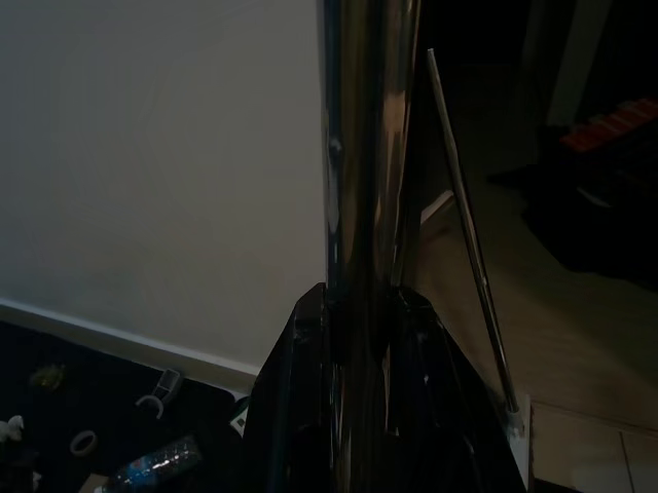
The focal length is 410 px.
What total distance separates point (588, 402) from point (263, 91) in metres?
0.868

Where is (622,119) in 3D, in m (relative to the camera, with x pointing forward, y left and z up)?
(1.177, -0.839, 0.378)

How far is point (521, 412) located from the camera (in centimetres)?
76.6

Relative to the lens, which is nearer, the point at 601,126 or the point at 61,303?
the point at 61,303

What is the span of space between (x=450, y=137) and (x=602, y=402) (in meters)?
0.676

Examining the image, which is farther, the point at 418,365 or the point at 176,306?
the point at 176,306

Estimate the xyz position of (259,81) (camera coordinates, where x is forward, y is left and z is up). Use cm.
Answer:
(48.3, 8.1, 19.8)

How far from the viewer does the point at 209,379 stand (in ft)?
2.945

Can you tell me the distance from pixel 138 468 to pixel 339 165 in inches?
33.51

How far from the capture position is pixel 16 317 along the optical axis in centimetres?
103.5

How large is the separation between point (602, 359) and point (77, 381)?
3.827ft

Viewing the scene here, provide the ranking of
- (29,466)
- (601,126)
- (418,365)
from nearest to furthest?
(418,365), (29,466), (601,126)

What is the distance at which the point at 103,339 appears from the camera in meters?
0.951

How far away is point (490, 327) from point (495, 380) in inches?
12.37

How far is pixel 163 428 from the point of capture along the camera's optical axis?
0.828m

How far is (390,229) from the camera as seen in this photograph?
0.277ft

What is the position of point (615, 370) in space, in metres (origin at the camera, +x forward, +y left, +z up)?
(0.899, -0.622, -0.258)

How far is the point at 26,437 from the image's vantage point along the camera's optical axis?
82.6 centimetres

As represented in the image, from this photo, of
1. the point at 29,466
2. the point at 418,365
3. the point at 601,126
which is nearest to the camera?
the point at 418,365

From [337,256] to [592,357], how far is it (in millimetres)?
1048

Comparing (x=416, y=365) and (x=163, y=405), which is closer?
(x=416, y=365)

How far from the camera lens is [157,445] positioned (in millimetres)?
803

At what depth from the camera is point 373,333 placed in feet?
0.305
